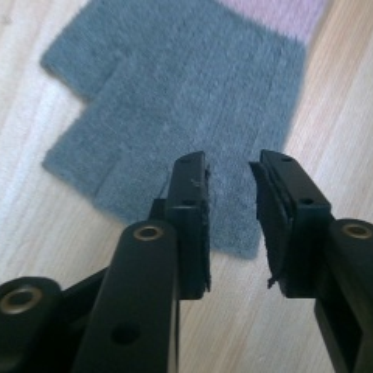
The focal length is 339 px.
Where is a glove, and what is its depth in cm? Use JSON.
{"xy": [192, 86], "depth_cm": 14.1}
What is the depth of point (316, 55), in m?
0.16
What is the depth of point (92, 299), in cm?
7.0
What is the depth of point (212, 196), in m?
0.14
